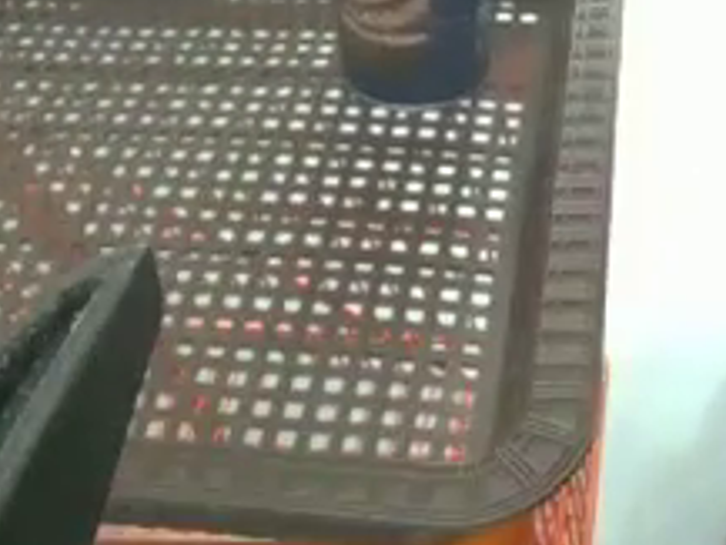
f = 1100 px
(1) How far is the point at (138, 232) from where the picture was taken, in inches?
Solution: Around 16.9 in.
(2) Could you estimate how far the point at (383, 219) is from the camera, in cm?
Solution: Around 41.7 cm.
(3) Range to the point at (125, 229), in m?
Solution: Around 0.432 m.
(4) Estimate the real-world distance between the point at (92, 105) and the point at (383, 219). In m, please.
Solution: Around 0.151 m.
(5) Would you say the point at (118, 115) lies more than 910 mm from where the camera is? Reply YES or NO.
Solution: NO.
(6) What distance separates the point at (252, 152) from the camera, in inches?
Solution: Around 17.9 in.
